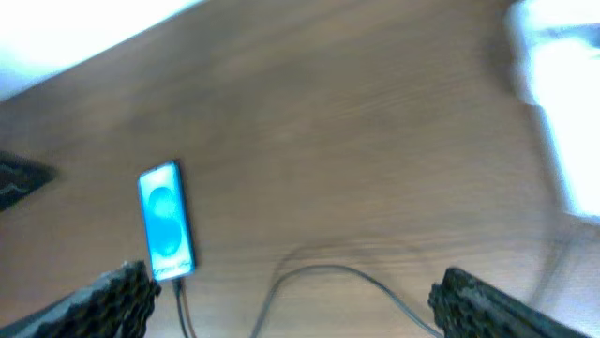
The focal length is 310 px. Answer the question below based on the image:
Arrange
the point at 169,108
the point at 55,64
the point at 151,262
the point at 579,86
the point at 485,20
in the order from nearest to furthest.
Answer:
the point at 579,86 → the point at 485,20 → the point at 151,262 → the point at 169,108 → the point at 55,64

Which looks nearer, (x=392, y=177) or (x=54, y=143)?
(x=392, y=177)

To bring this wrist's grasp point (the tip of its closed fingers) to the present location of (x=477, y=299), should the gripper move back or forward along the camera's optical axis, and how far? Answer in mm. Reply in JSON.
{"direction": "back", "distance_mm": 20}

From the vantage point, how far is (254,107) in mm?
416

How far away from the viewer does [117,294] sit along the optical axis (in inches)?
3.05

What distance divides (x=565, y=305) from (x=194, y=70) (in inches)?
20.41

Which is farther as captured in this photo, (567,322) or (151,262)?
(151,262)

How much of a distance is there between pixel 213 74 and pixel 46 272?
45.6 cm

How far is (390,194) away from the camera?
0.335 metres

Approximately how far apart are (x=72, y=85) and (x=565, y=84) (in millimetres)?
730

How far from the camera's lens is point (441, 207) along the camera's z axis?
315 mm

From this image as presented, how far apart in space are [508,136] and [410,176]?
0.102 m

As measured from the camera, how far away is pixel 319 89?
384 millimetres

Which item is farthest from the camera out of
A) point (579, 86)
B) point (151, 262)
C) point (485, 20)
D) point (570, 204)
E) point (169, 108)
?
point (169, 108)

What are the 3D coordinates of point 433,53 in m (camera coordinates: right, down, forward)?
(0.153, -0.128, 0.339)

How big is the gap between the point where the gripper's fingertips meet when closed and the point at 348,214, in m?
0.262

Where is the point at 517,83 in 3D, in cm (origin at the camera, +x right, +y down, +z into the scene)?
(22.3, -8.6, 30.4)

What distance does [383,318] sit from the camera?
32.1cm

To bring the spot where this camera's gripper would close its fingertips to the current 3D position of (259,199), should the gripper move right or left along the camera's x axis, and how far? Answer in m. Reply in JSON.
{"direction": "left", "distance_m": 0.049}

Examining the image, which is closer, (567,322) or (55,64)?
(567,322)

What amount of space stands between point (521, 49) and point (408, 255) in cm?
23.9

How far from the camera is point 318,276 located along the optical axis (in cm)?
35.2

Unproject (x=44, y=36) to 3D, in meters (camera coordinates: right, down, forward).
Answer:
(-0.412, -0.215, 0.491)

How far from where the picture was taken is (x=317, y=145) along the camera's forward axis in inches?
14.74

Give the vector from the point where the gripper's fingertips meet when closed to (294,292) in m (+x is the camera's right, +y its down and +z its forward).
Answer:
(-0.003, 0.112, 0.265)

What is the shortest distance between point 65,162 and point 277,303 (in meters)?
0.472

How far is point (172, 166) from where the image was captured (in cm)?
44.2
